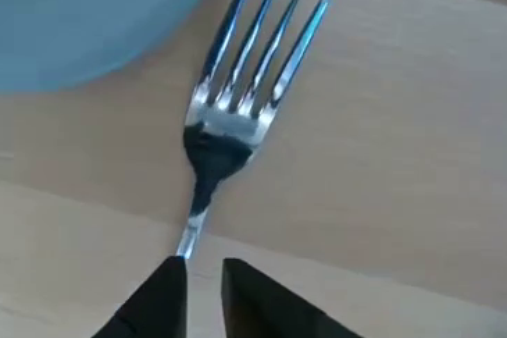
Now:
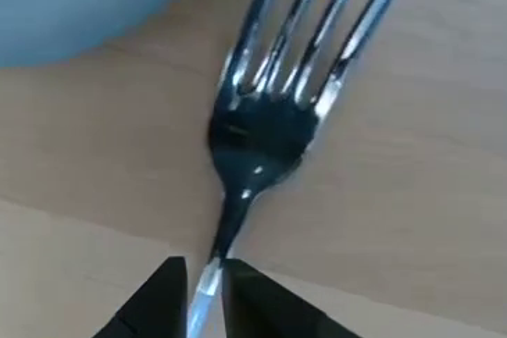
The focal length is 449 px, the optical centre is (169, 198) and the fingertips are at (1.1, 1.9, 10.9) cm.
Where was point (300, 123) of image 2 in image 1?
[251, 129]
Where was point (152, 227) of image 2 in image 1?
[138, 206]
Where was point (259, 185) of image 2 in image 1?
[221, 174]
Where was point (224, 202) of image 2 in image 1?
[195, 187]
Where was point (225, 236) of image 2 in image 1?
[197, 212]
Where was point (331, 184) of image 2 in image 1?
[277, 172]
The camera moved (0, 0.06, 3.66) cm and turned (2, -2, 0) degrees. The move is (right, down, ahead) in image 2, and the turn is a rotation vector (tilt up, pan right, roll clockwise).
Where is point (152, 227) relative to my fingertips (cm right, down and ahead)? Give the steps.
Match in image 1: (138, 206)
Lens distortion: small
Corrected for the turn = (138, 206) rotated by (-2, 2, 0) degrees = (154, 222)
Shift in y = 222 − 227 = -5 px, too small to triangulate
Depth by eye ≈ 11.8 cm
Right of the camera = (x − centre x) × depth / focal length = (152 − 169) × 11.8 / 449 = -0.4 cm
Down from the camera = (y − centre y) × depth / focal length = (227 − 198) × 11.8 / 449 = 0.8 cm
From the fingertips = (right, down, depth) − fingertips = (-0.4, 0.8, 11.8) − (1.1, 1.9, 10.9) = (-1.5, -1.1, 0.9) cm
Would closing now pinch that exact spot? maybe
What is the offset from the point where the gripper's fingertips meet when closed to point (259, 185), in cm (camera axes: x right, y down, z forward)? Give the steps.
Match in image 1: (221, 174)
Lens distortion: small
Corrected for the turn = (221, 174) rotated by (-2, 2, 0) degrees = (237, 190)
Shift in x = 237 − 259 = -22 px
Pixels from centre = 237 − 169 = 68 px
Depth = (focal length × move right − pixels from centre × move ahead) / shift = (449 × 0 − 68 × 3.66) / (-22) = (0 − 248.88) / (-22) = -248.88 / (-22) = 11.3 cm
Right of the camera = (x − centre x) × depth / focal length = (259 − 169) × 11.3 / 449 = 2.3 cm
Down from the camera = (y − centre y) × depth / focal length = (185 − 198) × 11.3 / 449 = -0.3 cm
From the fingertips = (right, down, depth) − fingertips = (2.3, -0.3, 11.3) − (1.1, 1.9, 10.9) = (1.2, -2.2, 0.4) cm
Would closing now pinch that exact spot? no
